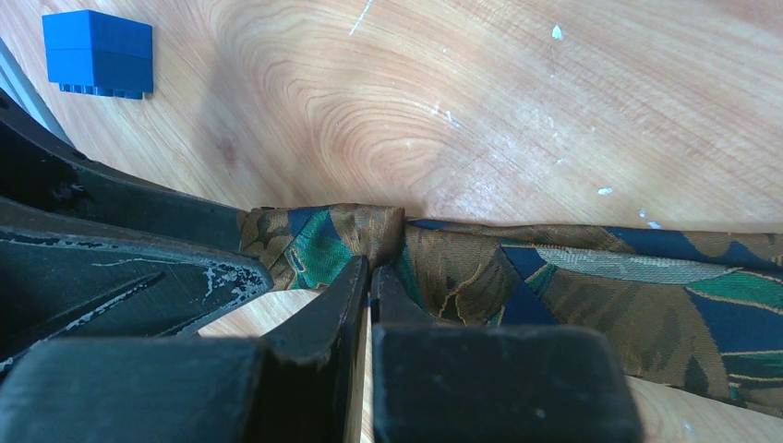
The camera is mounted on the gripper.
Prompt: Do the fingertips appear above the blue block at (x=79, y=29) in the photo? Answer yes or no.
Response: no

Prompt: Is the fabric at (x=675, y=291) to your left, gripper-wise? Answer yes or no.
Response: no

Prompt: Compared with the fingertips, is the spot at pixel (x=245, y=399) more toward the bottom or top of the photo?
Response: bottom

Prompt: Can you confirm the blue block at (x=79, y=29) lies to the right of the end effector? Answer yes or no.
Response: no

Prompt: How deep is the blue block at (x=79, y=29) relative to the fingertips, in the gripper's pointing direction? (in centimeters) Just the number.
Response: 13.2

